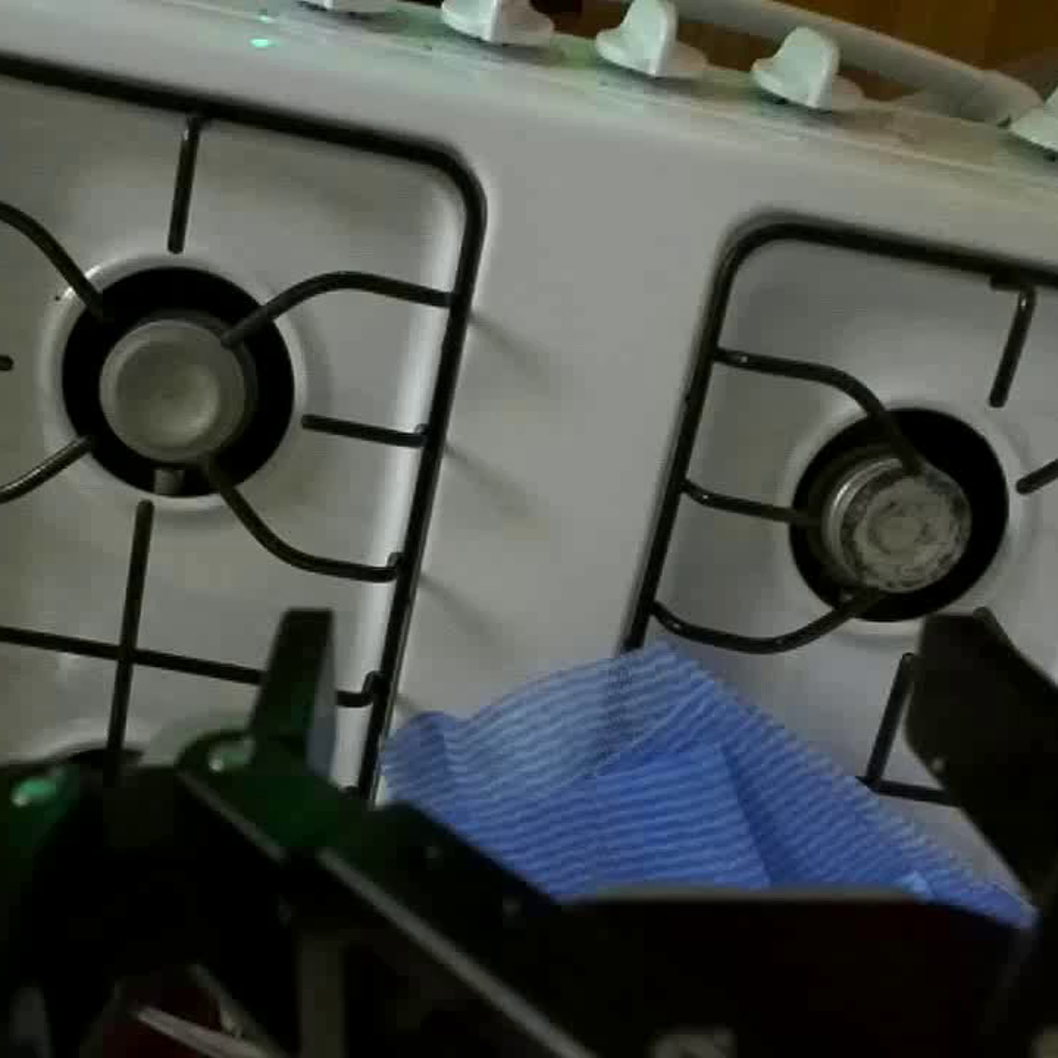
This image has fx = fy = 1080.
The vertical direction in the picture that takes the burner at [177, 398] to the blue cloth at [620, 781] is down.
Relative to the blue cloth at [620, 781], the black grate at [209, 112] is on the left in the image.
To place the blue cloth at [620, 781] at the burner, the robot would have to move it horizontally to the left in the image.
